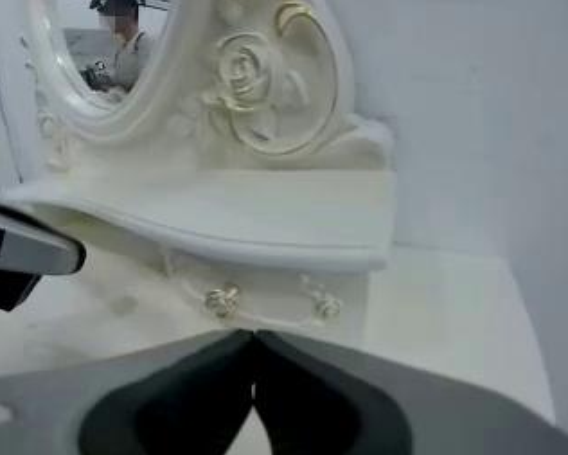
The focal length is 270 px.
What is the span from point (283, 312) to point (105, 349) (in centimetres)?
15.6

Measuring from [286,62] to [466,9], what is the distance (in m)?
0.159

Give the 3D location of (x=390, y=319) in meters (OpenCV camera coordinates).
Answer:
(0.085, 0.073, 0.209)

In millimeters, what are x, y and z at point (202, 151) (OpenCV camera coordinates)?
(-95, -88, 299)

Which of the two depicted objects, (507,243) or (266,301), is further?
(507,243)

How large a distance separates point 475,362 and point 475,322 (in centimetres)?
3.8

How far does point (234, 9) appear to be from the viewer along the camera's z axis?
0.666ft

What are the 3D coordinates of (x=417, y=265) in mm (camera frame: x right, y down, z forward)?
(131, 39, 258)

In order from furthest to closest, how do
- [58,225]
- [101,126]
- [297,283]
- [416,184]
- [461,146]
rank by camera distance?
[58,225] > [101,126] > [416,184] > [461,146] > [297,283]

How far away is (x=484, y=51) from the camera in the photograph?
16.9cm

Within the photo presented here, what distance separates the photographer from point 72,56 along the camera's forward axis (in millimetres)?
372

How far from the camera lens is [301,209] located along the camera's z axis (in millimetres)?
180

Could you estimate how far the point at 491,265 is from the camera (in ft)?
0.782

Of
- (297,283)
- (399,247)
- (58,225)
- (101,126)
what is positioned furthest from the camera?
(58,225)

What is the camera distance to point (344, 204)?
0.181 m

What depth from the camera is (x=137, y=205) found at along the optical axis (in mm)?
217

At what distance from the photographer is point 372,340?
0.193 metres

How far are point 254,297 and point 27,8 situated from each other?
71.8 cm

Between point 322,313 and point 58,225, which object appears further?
point 58,225

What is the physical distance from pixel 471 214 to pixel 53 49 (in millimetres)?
731

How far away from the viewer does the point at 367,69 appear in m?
0.220

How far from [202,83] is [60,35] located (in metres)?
0.439

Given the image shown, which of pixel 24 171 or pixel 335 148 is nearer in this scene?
pixel 335 148
